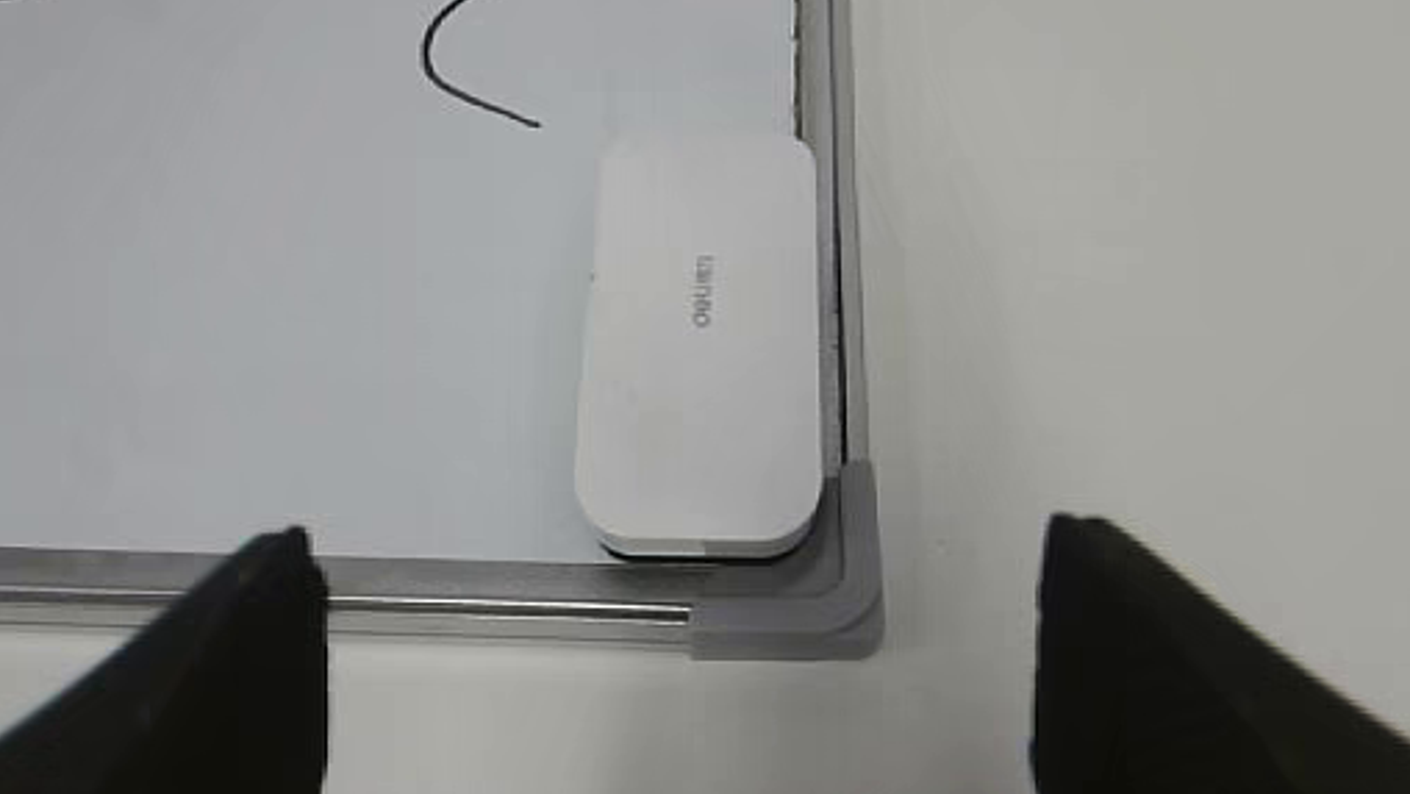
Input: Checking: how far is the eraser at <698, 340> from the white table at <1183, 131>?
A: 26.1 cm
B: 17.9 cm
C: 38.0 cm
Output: B
